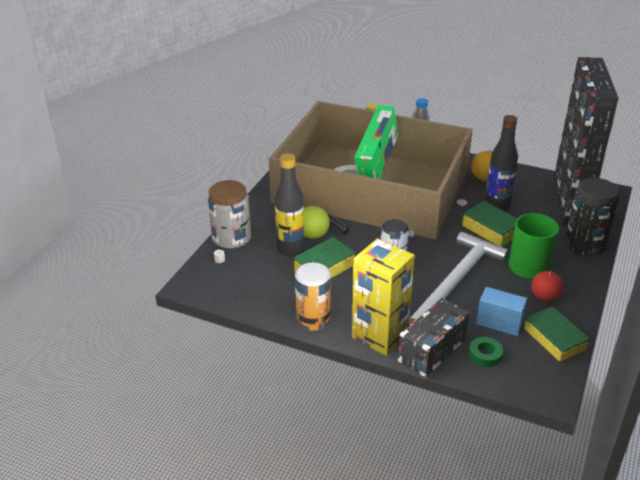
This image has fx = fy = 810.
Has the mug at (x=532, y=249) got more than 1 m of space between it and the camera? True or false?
True
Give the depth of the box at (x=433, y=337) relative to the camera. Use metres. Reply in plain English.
Maybe 1.44 m.
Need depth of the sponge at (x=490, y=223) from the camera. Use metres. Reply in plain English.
Close to 1.77 m.
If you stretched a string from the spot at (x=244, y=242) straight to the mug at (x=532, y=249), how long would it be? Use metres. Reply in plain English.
It's about 0.61 m.
